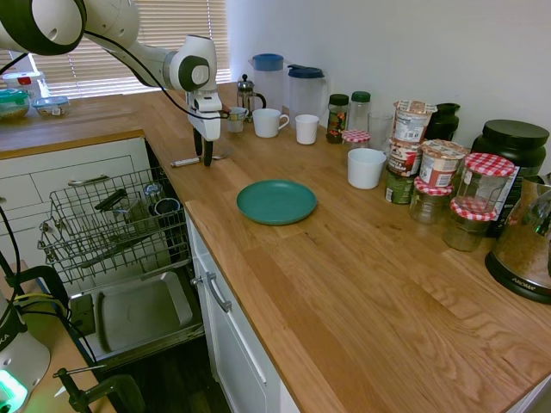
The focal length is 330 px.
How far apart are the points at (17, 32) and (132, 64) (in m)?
0.388
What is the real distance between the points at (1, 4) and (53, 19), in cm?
5.4
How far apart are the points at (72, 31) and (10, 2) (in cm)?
7.0
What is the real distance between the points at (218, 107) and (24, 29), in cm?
50.4
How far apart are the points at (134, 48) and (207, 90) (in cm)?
19.9
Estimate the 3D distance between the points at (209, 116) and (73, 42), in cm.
43.5
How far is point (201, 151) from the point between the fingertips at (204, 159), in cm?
4.1
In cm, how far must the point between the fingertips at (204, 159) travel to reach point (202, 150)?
4.3
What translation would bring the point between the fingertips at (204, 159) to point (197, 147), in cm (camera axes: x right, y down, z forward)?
-2.5, -4.0, 1.3
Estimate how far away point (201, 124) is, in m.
0.934
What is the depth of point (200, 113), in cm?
89.7
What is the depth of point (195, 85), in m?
0.825
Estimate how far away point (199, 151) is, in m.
1.069
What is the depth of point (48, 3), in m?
0.423
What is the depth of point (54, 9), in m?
0.430
